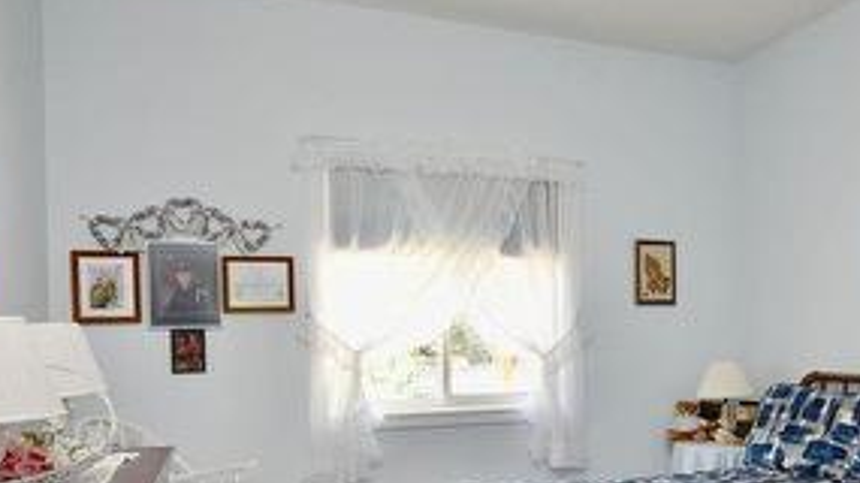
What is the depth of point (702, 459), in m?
3.78
